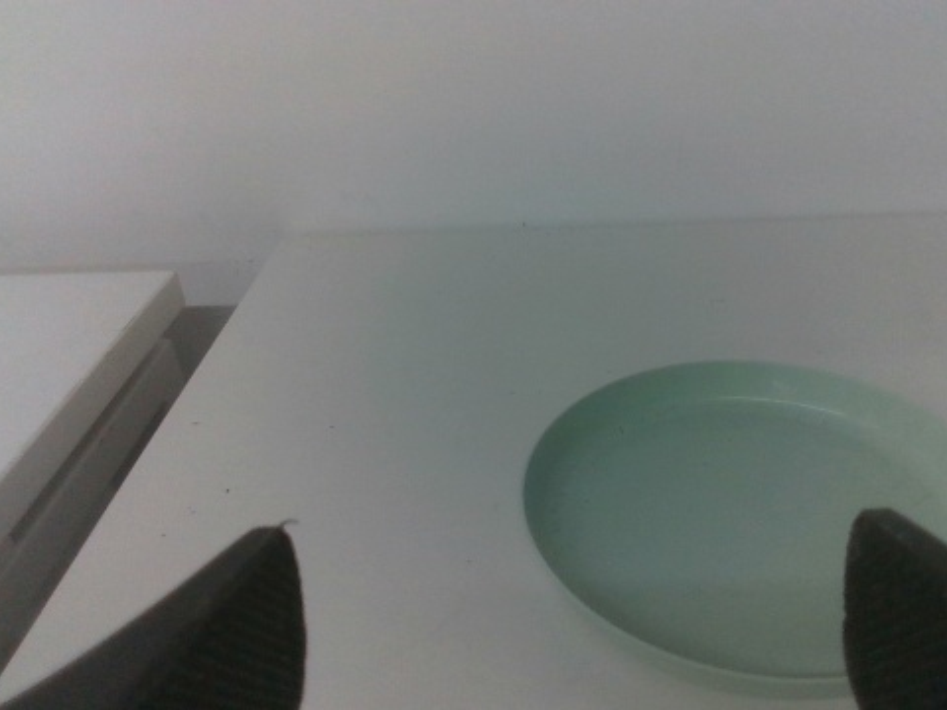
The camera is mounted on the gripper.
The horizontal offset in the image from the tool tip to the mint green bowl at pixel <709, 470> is 70mm to the right.
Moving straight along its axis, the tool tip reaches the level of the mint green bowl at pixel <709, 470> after 252mm.
